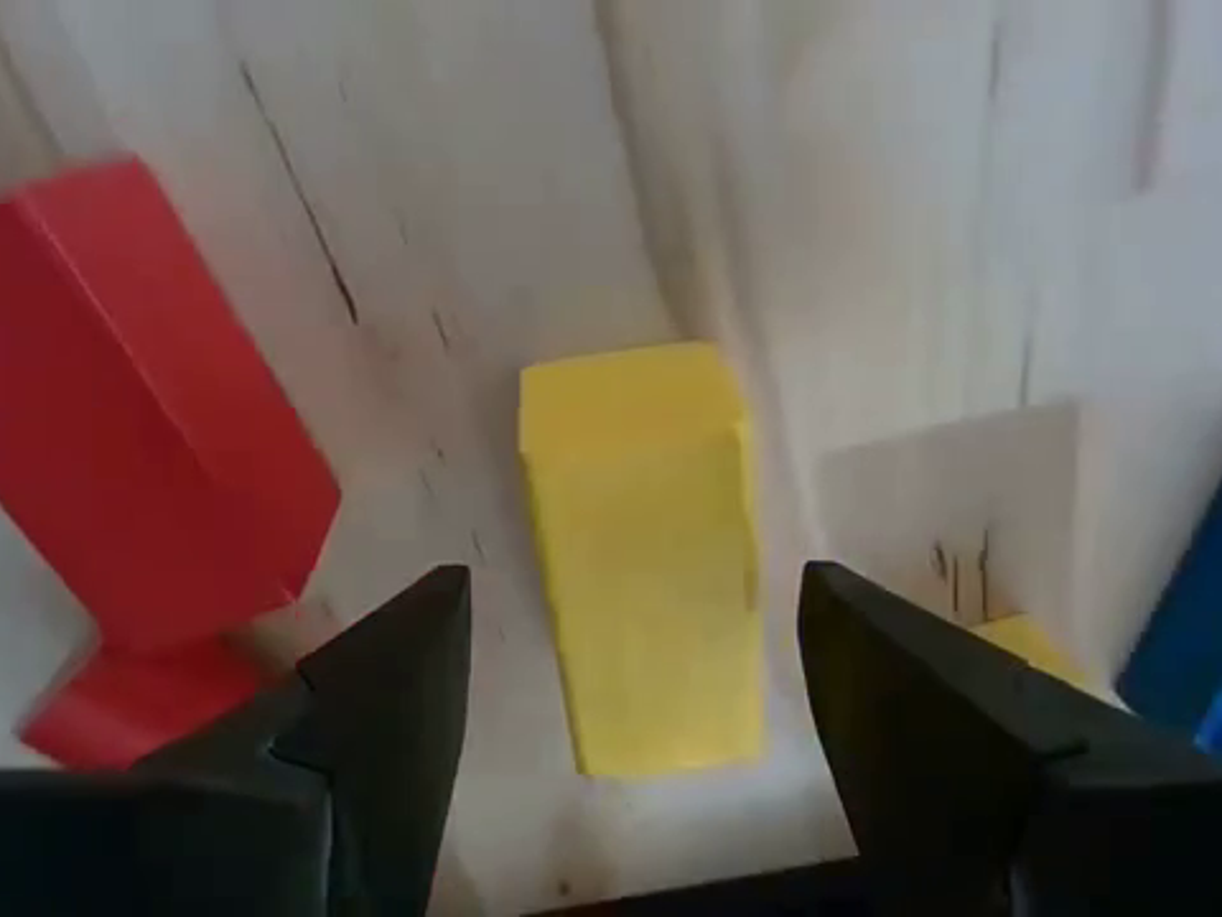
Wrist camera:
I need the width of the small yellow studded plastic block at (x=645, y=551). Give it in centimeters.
2.9 cm
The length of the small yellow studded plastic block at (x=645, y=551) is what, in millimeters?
65 mm
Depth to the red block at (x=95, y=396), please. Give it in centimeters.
9.9 cm
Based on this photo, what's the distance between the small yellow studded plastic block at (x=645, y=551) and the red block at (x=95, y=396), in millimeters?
71 mm
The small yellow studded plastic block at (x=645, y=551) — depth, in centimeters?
11.0 cm
